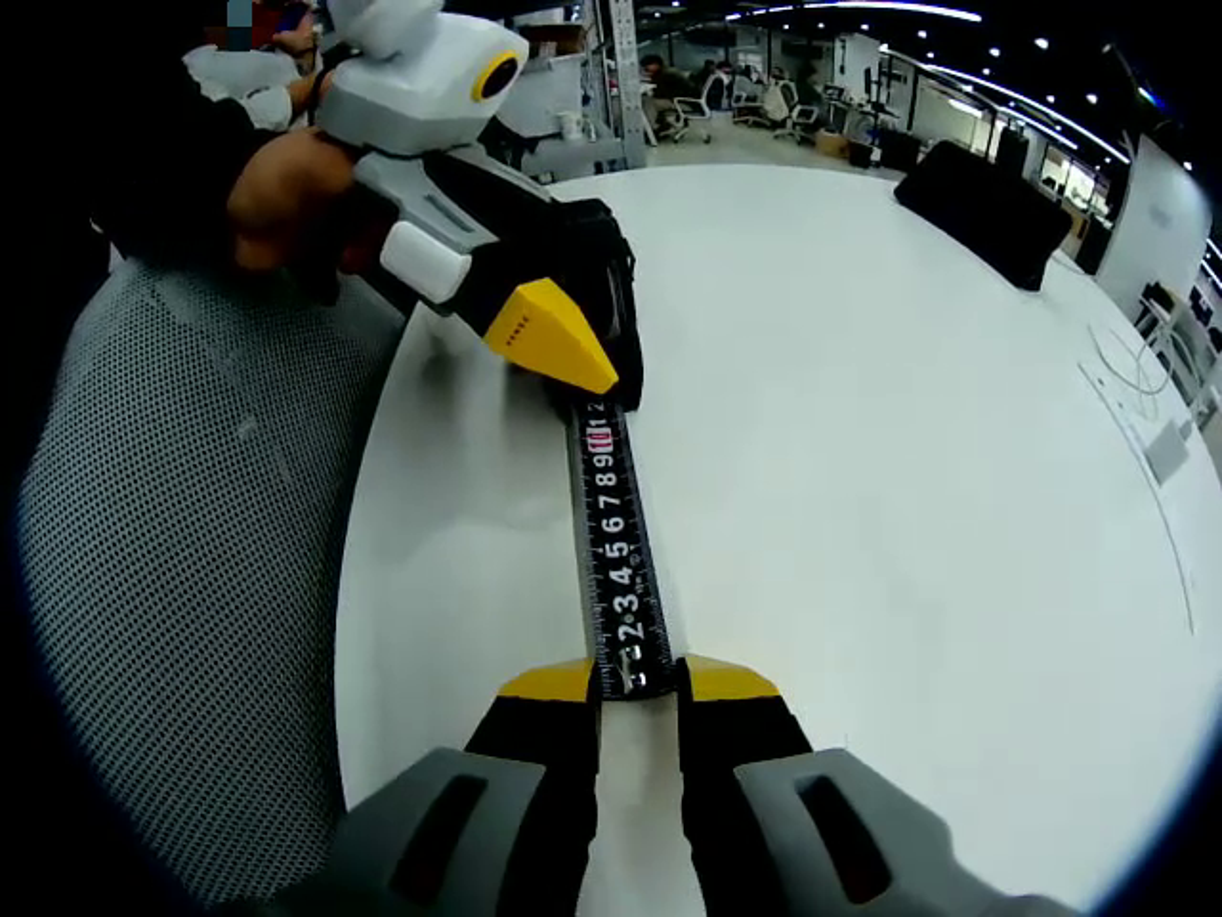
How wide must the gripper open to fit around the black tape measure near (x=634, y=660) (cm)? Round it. around 2 cm
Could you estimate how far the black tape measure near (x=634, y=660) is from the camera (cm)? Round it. around 11 cm
